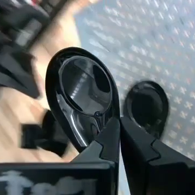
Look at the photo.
Pixel (145, 77) sits 19.4 centimeters from the camera.
Comparing pixel (49, 155) and pixel (148, 13), the more distant object is pixel (49, 155).
In the comparison between pixel (91, 46) and pixel (183, 152), the closer to the camera is pixel (183, 152).
Measured from the camera, pixel (131, 73) is 20.4 centimeters away.
